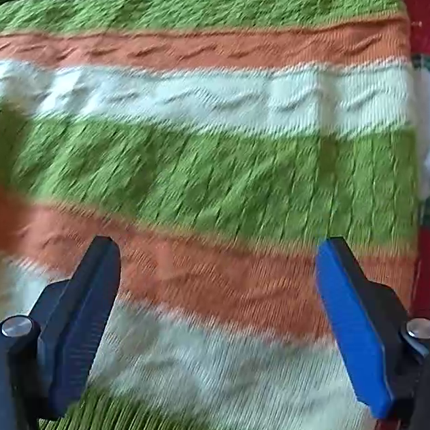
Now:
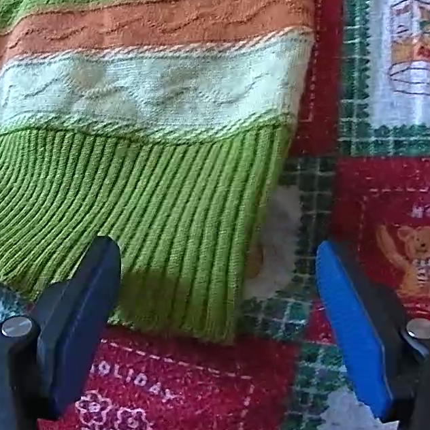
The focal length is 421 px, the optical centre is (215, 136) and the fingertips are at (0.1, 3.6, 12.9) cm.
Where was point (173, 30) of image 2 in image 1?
[246, 303]
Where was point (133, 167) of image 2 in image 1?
out of view
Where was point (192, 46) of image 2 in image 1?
[269, 334]
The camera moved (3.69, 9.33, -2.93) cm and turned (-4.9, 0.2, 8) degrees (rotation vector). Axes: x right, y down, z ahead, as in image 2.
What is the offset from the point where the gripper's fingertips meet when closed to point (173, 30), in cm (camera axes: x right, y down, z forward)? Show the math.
In image 1: (246, 303)
Lens distortion: significant, but it mostly cancels in the depth
With the camera's turn undone = (246, 303) rotated by (4.9, -0.2, -8) degrees = (263, 257)
Disparity in y = 257 - 30 = 227 px
Pixels from centre = 257 - 136 = 121 px
Depth = (focal length · move down - pixels from centre · move ahead) / disparity = (421 · 9.33 - 121 · (-2.93)) / 227 = (3927.93 - (-354.53)) / 227 = 4282.46 / 227 = 18.9 cm
Right of the camera = (x - centre x) · depth / focal length = (173 - 215) · 18.9 / 421 = -1.9 cm
Down from the camera = (y - centre y) · depth / focal length = (30 - 136) · 18.9 / 421 = -4.8 cm
From the fingertips = (right, down, depth) - fingertips = (-1.9, -4.8, 18.9) - (0.1, 3.6, 12.9) = (-2.0, -8.4, 6.0) cm
Would closing now pinch that exact spot? no
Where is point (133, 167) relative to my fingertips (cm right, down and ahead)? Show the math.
In image 1: out of view, so can't triangulate
Estimated depth ≈ 15.5 cm
Right of the camera = (x - centre x) · depth / focal length = (133 - 215) · 15.5 / 421 = -3.0 cm
Down from the camera = (y - centre y) · depth / focal length = (167 - 136) · 15.5 / 421 = 1.1 cm
From the fingertips = (right, down, depth) - fingertips = (-3.0, 1.1, 15.5) - (0.1, 3.6, 12.9) = (-3.1, -2.5, 2.6) cm
Would closing now pinch that exact spot? no
